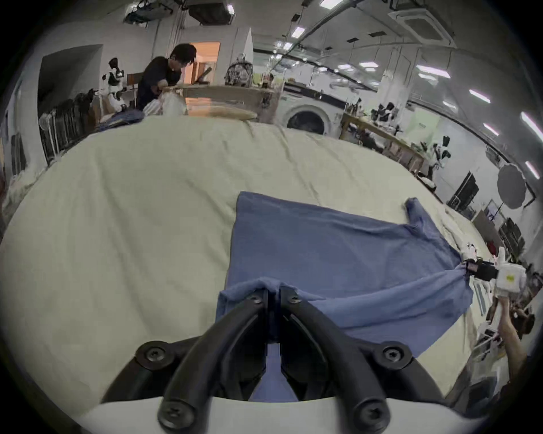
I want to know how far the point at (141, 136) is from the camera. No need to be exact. Looks like 39 centimeters.
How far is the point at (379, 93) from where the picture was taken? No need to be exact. Around 417 centimeters.
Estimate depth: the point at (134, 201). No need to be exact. About 21 centimeters.
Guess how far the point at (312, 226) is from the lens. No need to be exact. Somewhere near 26 centimeters.
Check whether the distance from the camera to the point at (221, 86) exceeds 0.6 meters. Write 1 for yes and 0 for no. 1
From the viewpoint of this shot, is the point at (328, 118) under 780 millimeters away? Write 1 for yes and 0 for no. 0
